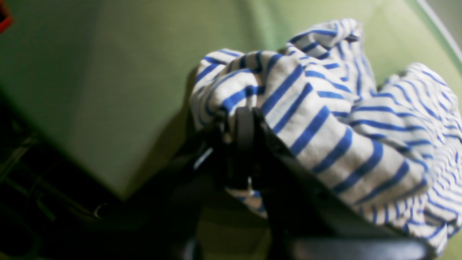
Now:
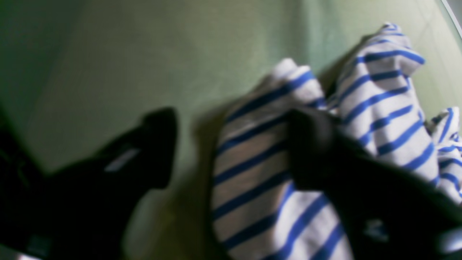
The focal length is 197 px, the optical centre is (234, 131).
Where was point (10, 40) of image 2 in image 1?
[52, 82]
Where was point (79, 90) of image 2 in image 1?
[103, 109]
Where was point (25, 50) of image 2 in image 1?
[63, 88]
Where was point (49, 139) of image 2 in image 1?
[88, 145]
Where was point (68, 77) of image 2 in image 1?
[95, 101]
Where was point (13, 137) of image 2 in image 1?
[65, 147]
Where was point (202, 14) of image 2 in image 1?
[183, 42]
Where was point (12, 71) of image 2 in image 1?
[57, 103]
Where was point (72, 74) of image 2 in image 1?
[97, 99]
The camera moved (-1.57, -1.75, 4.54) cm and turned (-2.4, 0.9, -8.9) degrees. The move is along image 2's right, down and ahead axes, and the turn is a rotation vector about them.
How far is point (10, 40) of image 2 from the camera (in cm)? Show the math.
Same point in image 1: (52, 82)
Lens distortion: too large to triangulate
Depth ≈ 10.6 cm
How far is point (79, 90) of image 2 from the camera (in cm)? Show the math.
Same point in image 1: (103, 109)
Lens distortion: small
Without the rotation = (103, 109) rotated by (2.4, -0.9, 8.9) degrees = (103, 80)
Shift in x = 103 − 79 = 24 px
Pixels from centre = 103 − 234 = -131 px
Depth = (focal length × move right − pixels from centre × move ahead) / shift = (197 × (-1.57) − (-131) × 4.54) / 24 = (-309.29 − (-594.74)) / 24 = 285.45 / 24 = 11.9 cm
